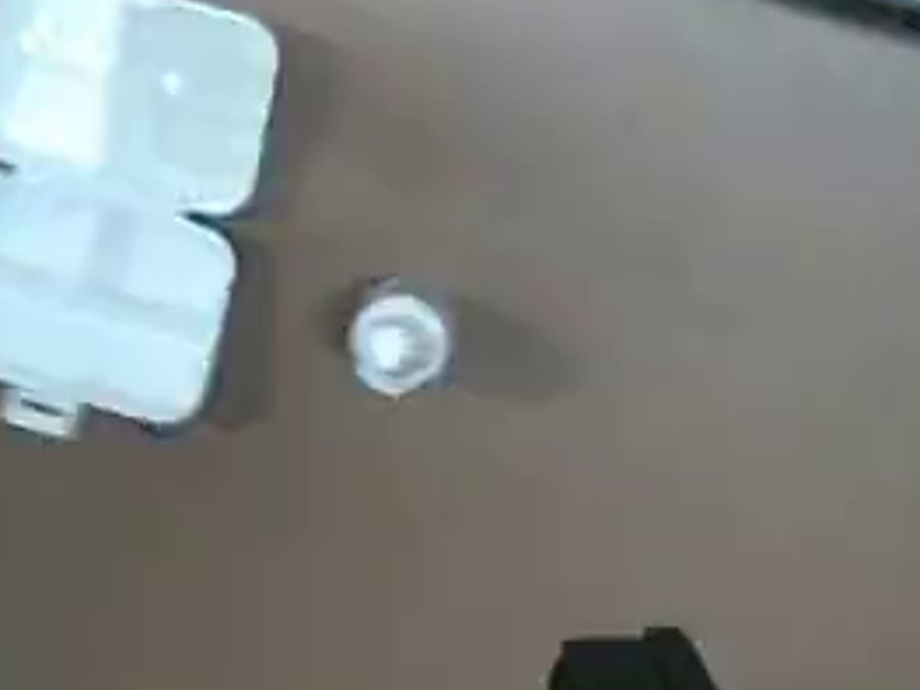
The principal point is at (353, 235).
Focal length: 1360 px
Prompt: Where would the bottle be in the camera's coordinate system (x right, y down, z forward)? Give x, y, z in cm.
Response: (1.5, 3.4, 46.2)

